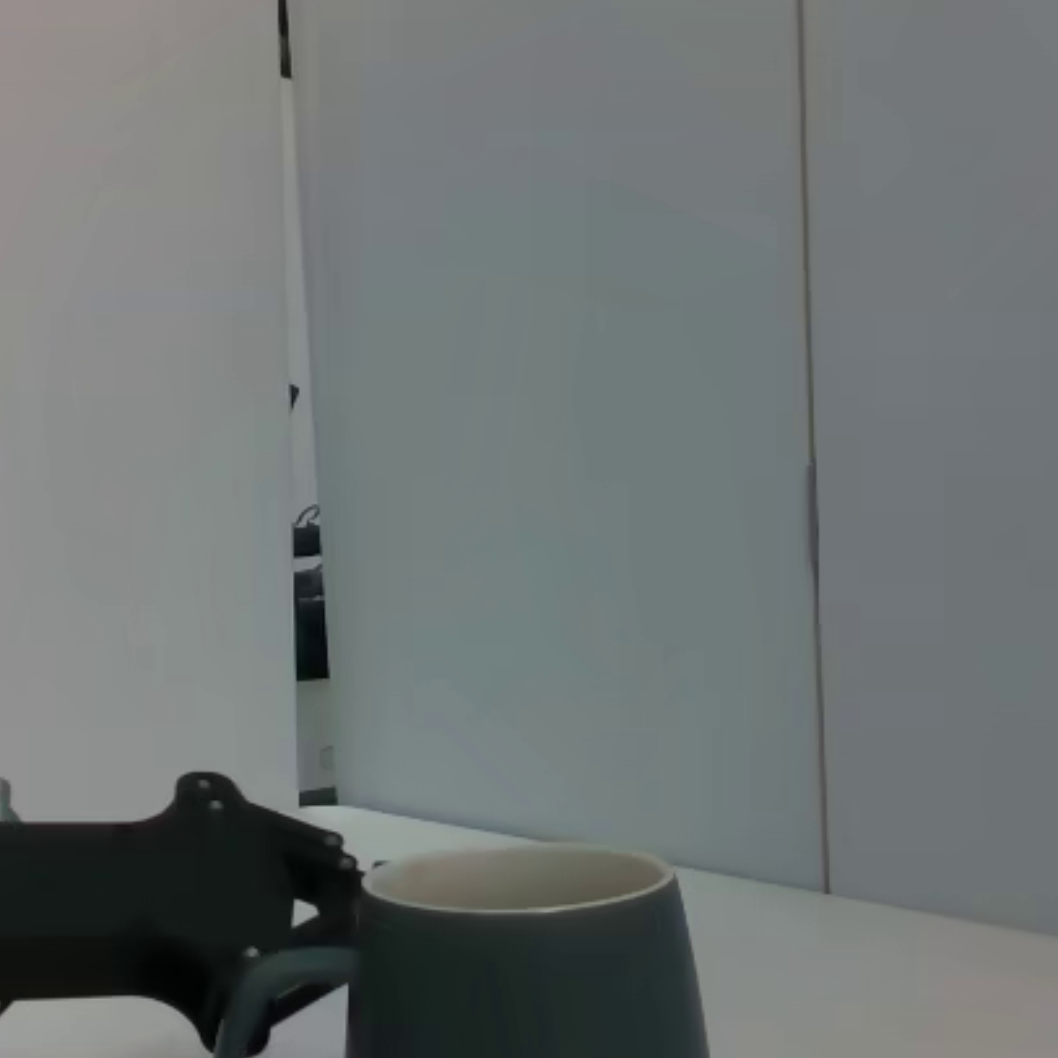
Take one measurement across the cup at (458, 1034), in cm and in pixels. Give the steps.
Real span: about 11.9 cm
Opposite edges: (219, 1034), (705, 1034)
Span in pixels = 705 - 219 = 486 px
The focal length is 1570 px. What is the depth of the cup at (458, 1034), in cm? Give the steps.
Distance = focal length * real span / span in pixels = 1570 * 11.9 / 486 = 38.4 cm
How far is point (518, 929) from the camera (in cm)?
36.4
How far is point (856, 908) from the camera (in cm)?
69.9
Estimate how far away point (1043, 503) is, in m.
0.631
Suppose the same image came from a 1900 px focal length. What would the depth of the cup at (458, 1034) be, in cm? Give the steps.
Distance = focal length * real span / span in pixels = 1900 * 11.9 / 486 = 46.5 cm
